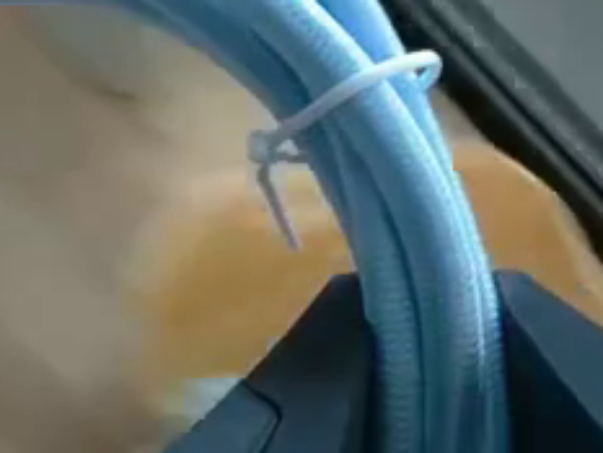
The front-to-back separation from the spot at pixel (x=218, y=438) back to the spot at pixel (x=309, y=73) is 2.5 centimetres.
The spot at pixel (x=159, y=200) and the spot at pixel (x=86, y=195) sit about 2.5 centimetres from each other.
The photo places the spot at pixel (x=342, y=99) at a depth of 9.0 centimetres.
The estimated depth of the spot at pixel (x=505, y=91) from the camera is 37.4 centimetres.
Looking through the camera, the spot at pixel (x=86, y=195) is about 29.5 centimetres away.
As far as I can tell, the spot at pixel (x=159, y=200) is 30.4 centimetres from the camera.
